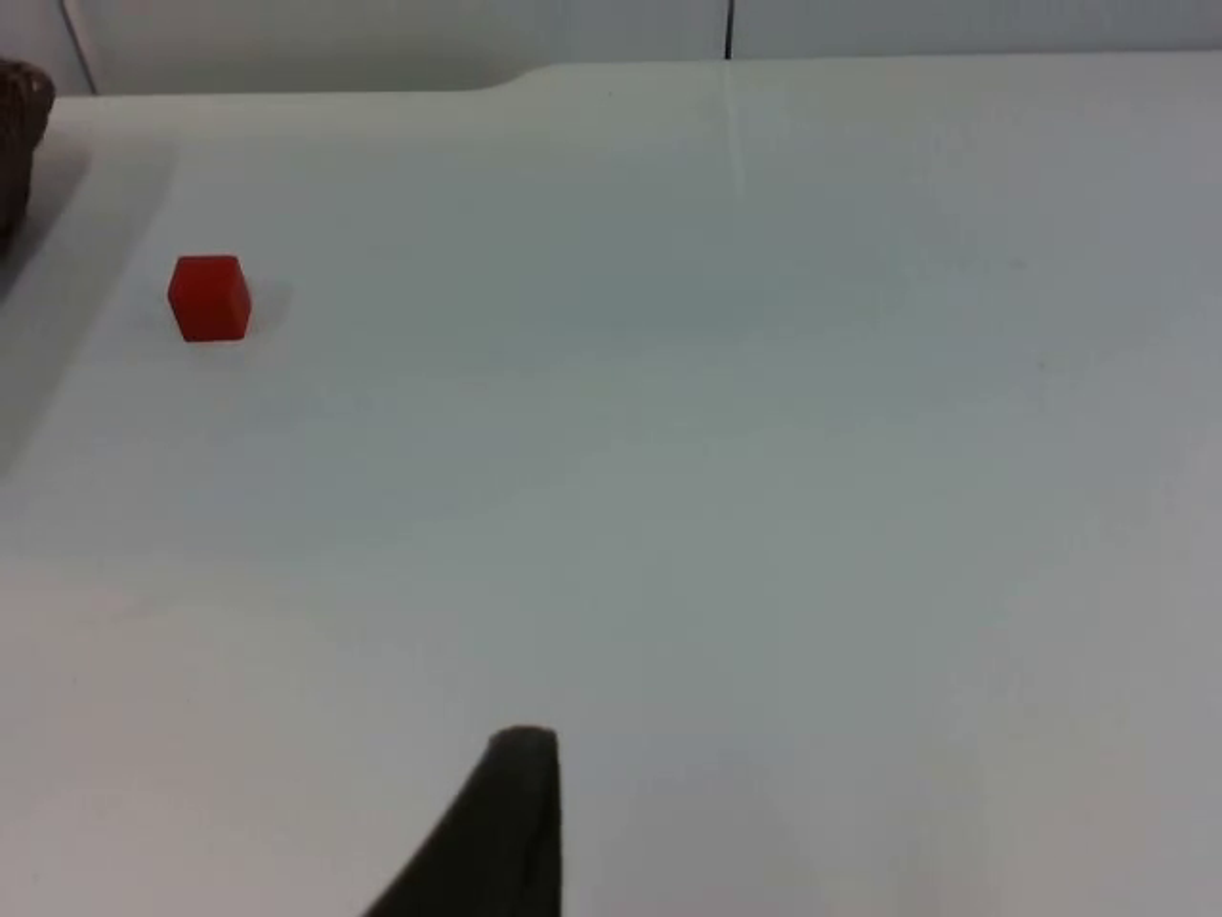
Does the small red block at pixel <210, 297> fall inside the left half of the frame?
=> yes
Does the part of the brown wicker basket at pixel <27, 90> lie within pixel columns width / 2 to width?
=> no
